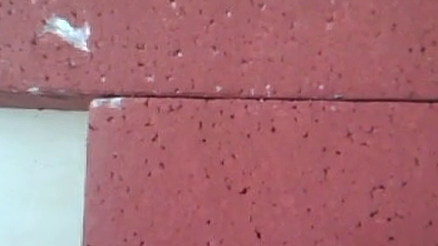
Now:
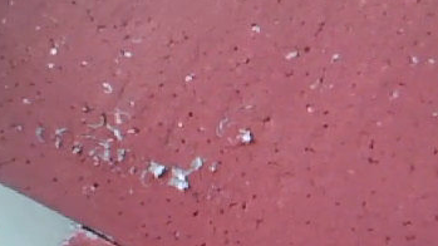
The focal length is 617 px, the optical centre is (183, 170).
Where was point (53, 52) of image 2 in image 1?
out of view
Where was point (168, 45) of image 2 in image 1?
out of view
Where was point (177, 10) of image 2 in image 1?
out of view
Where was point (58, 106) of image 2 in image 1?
out of view
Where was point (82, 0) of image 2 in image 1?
out of view
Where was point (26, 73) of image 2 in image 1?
out of view
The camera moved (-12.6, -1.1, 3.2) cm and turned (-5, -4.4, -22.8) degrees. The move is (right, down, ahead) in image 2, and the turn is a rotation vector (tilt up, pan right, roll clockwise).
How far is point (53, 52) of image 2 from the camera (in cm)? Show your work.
In image 1: out of view, so can't triangulate
Depth by eye ~ 20.7 cm
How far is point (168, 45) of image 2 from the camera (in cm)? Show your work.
In image 1: out of view, so can't triangulate
Depth by eye ~ 19.8 cm
